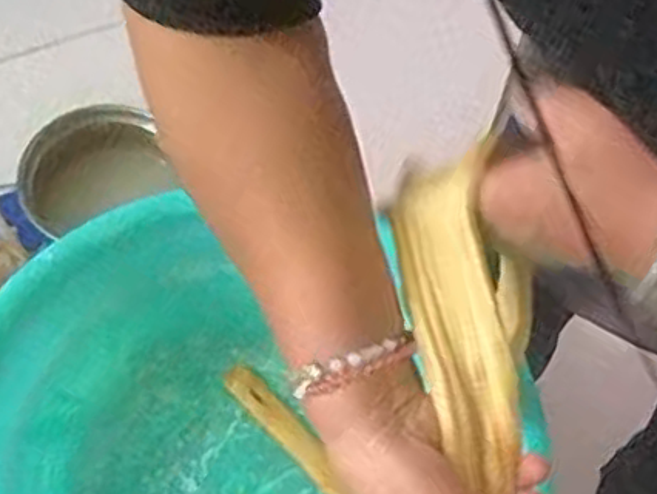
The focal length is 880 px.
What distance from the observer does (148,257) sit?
2.327 ft

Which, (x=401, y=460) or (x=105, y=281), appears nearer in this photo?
(x=401, y=460)

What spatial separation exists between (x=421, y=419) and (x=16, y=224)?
1.790 ft

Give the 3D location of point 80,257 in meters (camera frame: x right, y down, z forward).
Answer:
(-0.186, 0.010, 0.669)

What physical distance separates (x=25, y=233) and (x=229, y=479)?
295mm

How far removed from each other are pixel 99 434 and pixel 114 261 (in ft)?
0.522

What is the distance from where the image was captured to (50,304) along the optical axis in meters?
0.667

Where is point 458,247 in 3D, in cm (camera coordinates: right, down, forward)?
(6.0, 0.2, 41.1)

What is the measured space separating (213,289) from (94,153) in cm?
18.3

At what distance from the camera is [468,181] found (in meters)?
0.413

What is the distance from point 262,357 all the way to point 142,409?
116 mm

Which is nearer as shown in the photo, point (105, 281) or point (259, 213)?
point (259, 213)

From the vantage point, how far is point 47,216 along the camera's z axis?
2.724ft

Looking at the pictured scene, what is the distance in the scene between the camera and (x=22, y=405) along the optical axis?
0.670 m

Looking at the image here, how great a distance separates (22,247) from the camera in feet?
2.694

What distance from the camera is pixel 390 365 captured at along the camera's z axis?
0.397 metres

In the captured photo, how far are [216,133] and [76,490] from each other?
431 mm

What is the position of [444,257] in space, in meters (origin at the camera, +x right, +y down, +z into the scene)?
(0.054, 0.006, 0.415)

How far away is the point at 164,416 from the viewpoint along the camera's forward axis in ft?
2.516

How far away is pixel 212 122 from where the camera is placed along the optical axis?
39.4 centimetres
